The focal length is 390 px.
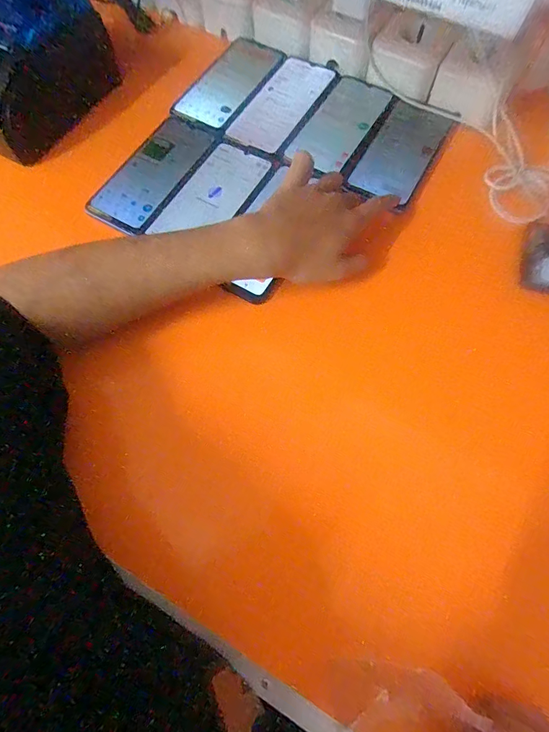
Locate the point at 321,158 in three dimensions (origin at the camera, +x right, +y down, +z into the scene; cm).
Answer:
(5.2, -23.2, 43.9)

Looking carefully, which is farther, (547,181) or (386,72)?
(386,72)

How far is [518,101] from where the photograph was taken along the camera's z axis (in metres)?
0.47

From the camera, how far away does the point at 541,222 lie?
15.85 inches

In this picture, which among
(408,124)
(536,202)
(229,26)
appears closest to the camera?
(536,202)

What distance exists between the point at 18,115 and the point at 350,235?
1.317ft

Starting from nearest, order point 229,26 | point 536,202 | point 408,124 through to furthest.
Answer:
point 536,202 < point 408,124 < point 229,26

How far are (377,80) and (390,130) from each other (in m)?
0.08

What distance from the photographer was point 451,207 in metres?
0.42

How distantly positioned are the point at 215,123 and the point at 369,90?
0.19 metres

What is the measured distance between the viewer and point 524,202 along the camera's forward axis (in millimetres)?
411

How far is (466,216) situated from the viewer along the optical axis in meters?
0.41

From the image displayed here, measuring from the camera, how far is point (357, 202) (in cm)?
36.8

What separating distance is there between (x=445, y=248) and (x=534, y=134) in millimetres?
209

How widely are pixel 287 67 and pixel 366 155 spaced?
0.564 feet

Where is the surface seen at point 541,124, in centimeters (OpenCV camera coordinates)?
(31.2, -28.2, 46.0)

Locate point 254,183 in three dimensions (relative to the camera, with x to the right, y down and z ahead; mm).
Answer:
(-22, -203, 435)

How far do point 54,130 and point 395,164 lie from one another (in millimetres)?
408

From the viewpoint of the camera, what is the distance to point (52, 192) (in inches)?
19.83

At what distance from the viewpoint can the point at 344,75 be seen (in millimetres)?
482

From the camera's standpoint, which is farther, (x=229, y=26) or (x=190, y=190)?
(x=229, y=26)

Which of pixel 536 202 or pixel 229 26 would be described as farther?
pixel 229 26

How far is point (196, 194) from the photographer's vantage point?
1.418 ft
